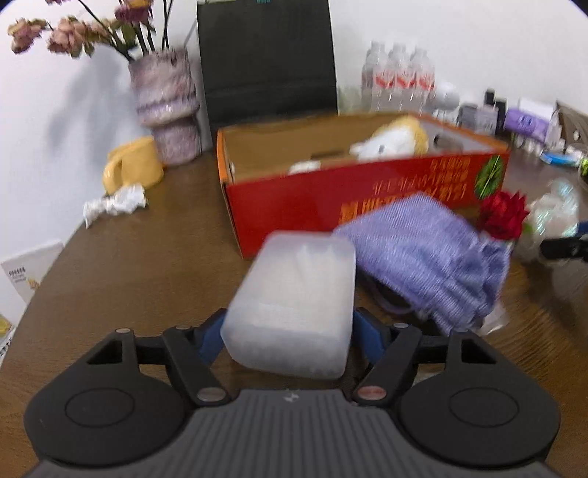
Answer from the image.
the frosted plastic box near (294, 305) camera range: 13.2 centimetres
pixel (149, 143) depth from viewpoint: 40.5 centimetres
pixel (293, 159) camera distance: 42.3 centimetres
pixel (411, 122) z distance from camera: 32.8 centimetres
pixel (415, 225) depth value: 19.8 centimetres
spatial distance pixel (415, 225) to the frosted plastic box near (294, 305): 12.3 centimetres
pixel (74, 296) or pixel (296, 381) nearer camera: Pixel (296, 381)
